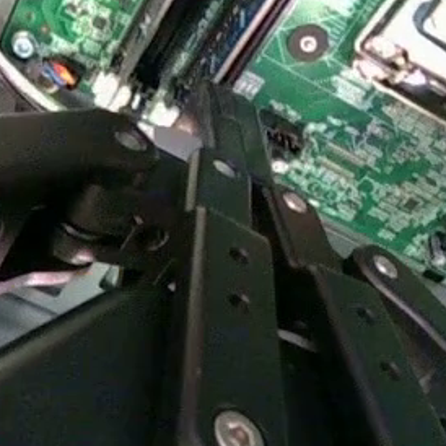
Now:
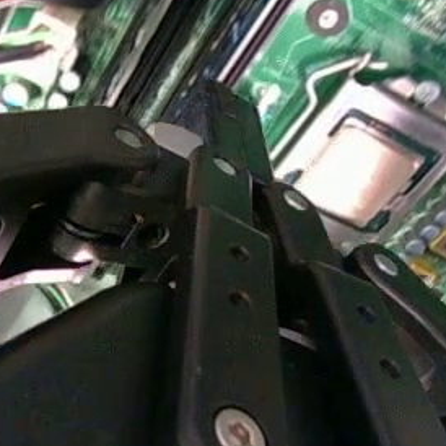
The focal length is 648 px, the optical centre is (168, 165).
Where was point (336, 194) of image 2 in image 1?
out of view
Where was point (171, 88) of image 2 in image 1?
out of view
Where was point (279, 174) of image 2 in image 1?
[412, 5]
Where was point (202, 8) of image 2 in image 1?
out of view
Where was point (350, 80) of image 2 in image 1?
out of view
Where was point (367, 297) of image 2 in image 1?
on the gripper
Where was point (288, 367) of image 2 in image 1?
on the gripper
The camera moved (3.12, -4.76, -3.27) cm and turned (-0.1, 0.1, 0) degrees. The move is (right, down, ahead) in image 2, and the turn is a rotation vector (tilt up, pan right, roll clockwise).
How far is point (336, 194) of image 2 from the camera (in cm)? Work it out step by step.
Match in image 1: out of view, so can't triangulate
Depth by eye ≈ 21.2 cm
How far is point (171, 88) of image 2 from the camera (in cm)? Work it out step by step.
Match in image 1: out of view, so can't triangulate
Depth by eye ≈ 19.8 cm
